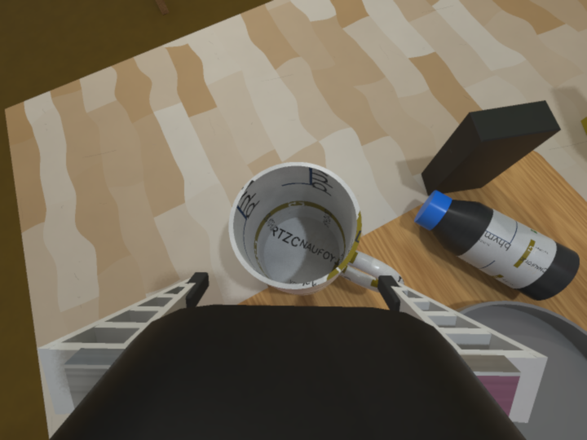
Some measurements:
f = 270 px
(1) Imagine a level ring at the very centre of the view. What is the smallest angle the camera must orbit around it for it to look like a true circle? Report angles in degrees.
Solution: 19°.
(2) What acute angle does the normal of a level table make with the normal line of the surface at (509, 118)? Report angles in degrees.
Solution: 0°.
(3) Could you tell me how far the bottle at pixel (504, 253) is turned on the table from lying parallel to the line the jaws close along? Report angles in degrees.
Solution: 34°.
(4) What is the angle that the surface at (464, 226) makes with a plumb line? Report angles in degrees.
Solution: 55°.
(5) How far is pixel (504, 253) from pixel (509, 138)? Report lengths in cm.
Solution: 8 cm.
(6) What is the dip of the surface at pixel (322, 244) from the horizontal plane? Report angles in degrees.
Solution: 0°.
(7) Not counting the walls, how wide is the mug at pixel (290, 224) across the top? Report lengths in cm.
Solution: 7 cm.
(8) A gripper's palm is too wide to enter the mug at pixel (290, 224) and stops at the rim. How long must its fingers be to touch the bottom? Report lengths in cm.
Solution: 9 cm.
